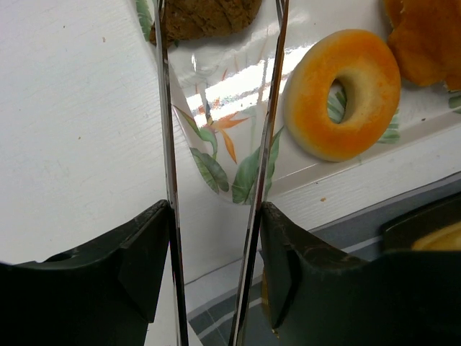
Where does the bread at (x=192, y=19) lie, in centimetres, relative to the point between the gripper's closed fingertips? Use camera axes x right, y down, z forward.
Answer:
(-1.8, -13.0, 5.5)
